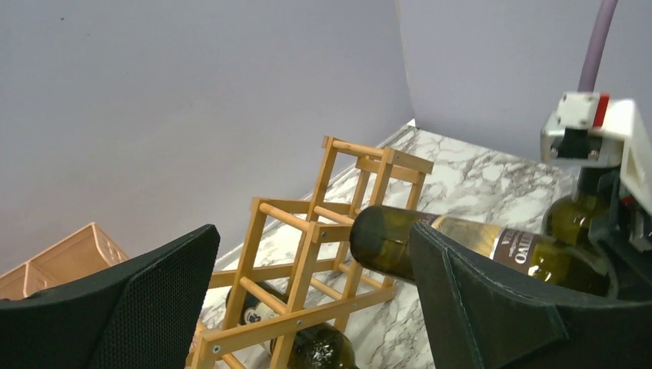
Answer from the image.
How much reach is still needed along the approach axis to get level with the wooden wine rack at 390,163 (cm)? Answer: 22.2 cm
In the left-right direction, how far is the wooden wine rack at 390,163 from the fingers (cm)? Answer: 8.9 cm to the right
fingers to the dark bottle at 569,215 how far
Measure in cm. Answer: 29.6 cm
